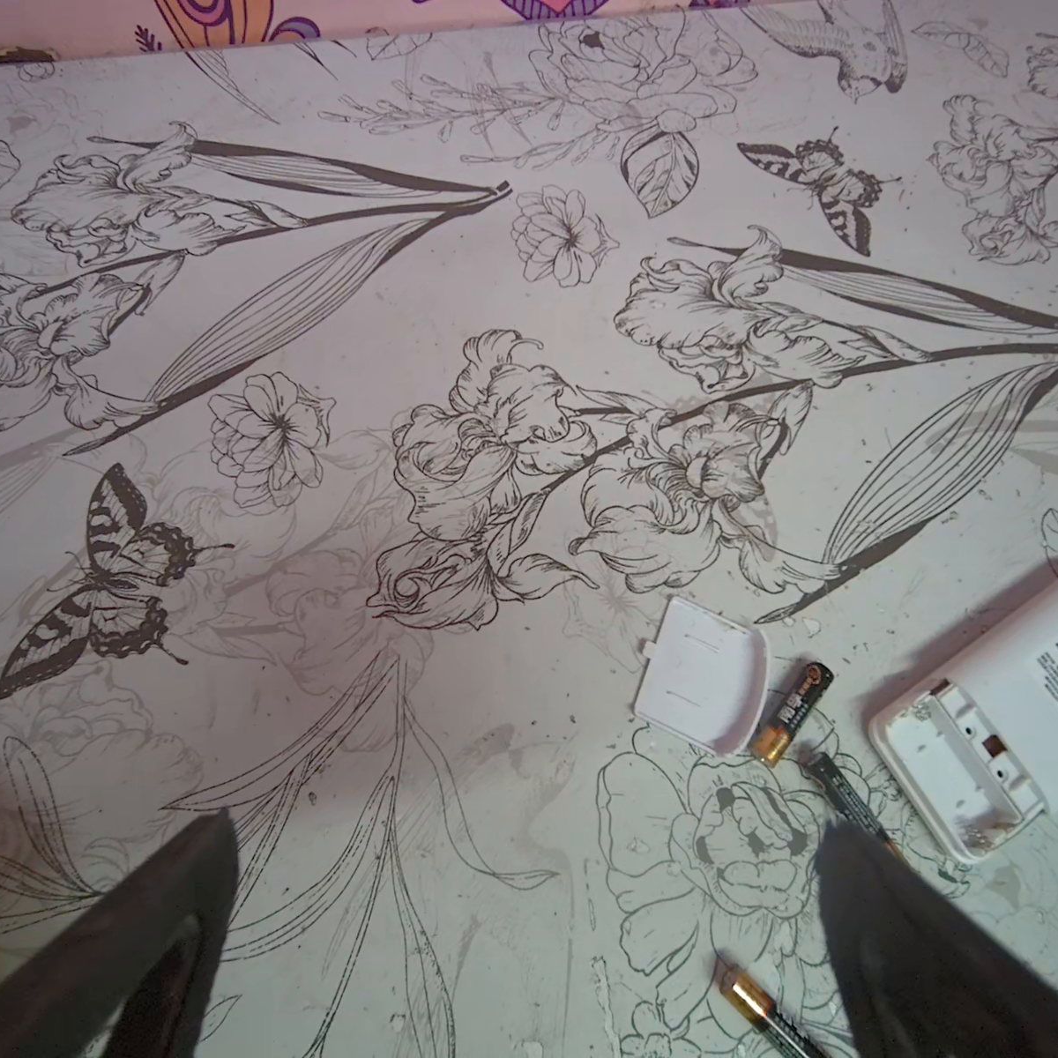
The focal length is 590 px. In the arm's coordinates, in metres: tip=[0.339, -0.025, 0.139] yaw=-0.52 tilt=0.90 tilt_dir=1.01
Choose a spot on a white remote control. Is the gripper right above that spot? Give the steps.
White remote control: at (1036, 706)
Where the gripper would land: (499, 833)
Error right in the picture ≈ 0.201 m
Error up in the picture ≈ 0.037 m
Picture right, in the arm's axes = (cos(yaw), sin(yaw)) = (cos(-0.52), sin(-0.52)) = (0.868, -0.497)
Picture up, in the arm's axes = (-sin(yaw), cos(yaw)) = (0.497, 0.868)
Move = error right × picture right + error up × picture up = 0.201 × (0.868, -0.497) + 0.037 × (0.497, 0.868) = (0.193, -0.068) m
Target = tip + move = (0.339, -0.025) + (0.193, -0.068) = (0.532, -0.093) m
Distance to move = √(0.193² + (-0.068)²) = 0.205 m
Lined up (within 0.02 m)? 0.205 ≥ 0.02, so no
